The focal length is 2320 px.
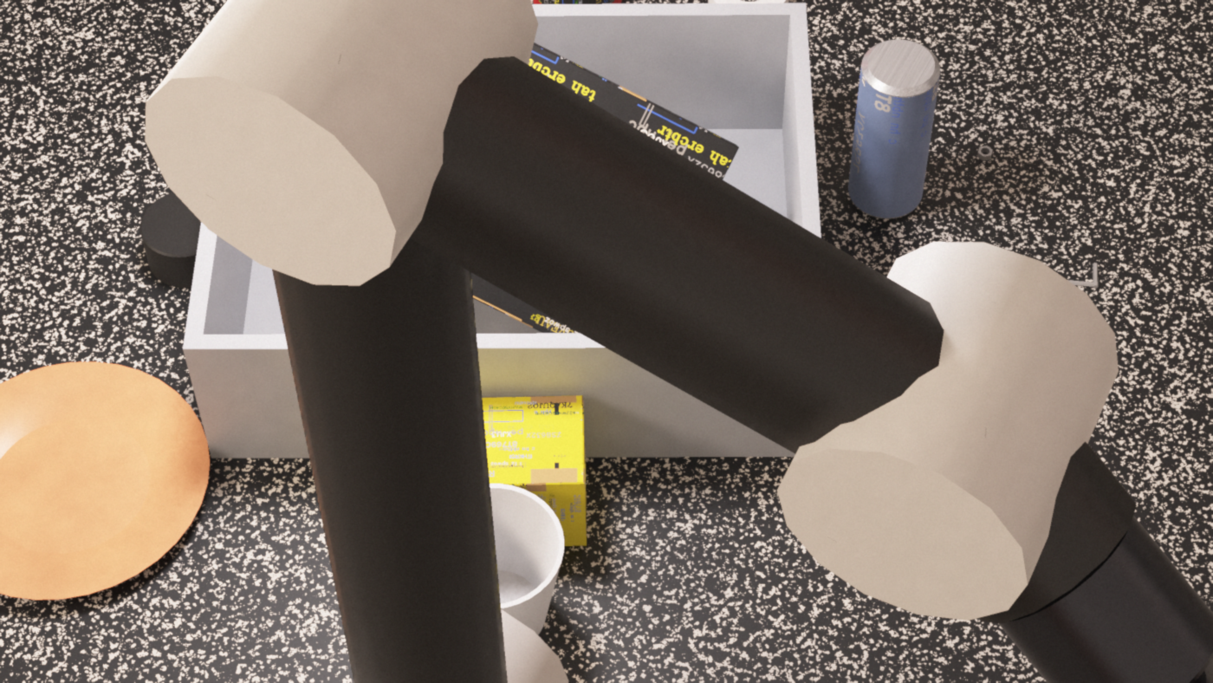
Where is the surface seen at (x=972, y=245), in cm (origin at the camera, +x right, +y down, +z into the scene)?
(14.8, -3.9, 94.0)

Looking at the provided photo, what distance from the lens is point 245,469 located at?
1528mm

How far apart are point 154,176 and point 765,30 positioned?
0.455 metres

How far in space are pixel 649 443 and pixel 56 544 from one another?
0.388 m

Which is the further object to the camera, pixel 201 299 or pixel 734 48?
pixel 734 48

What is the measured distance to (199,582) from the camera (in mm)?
1476

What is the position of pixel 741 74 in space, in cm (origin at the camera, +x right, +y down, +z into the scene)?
(9.6, -19.1, 165.5)

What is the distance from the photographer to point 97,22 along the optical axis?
5.841 ft

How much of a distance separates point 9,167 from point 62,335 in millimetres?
167

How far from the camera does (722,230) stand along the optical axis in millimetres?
876

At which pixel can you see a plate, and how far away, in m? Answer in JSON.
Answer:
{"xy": [93, 477], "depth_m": 1.521}

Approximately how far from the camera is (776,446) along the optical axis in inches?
59.83

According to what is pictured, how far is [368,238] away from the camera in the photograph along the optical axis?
836 mm

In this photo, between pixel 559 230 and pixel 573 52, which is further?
pixel 573 52

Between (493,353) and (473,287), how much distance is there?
0.335 ft

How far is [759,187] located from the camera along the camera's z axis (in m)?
1.667

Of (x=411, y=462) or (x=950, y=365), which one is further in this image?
(x=411, y=462)

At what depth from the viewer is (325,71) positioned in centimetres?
80.6
